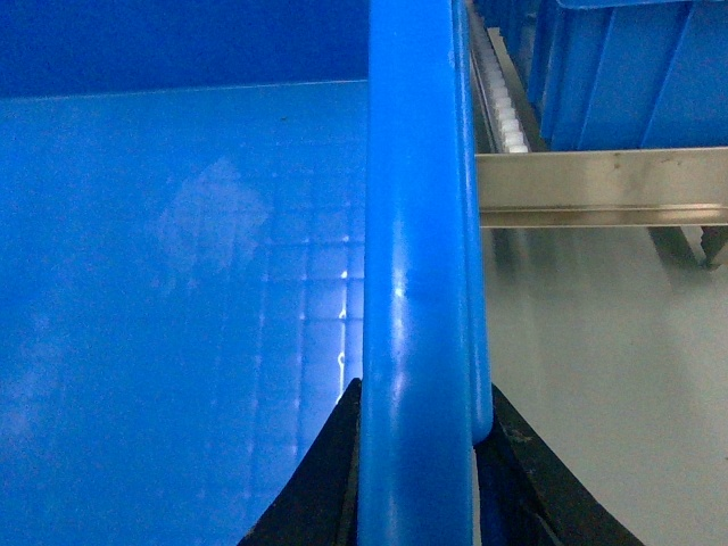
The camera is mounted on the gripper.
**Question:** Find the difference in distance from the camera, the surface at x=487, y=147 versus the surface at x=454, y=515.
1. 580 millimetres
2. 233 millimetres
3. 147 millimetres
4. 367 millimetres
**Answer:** 1.

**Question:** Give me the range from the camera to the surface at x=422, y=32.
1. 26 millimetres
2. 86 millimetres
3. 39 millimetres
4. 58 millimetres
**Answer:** 2.

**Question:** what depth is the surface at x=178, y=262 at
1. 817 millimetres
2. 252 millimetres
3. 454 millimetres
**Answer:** 2.

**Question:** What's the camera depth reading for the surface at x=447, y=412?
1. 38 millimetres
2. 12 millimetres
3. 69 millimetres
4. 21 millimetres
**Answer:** 3.

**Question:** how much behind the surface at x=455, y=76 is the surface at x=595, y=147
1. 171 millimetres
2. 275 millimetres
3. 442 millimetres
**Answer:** 3.

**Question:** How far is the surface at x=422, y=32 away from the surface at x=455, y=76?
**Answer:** 12 millimetres

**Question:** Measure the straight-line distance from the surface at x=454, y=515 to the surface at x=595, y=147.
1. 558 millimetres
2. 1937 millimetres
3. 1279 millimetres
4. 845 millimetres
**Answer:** 1.

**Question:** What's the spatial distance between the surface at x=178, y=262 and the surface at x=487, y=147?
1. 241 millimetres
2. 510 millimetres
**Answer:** 2.

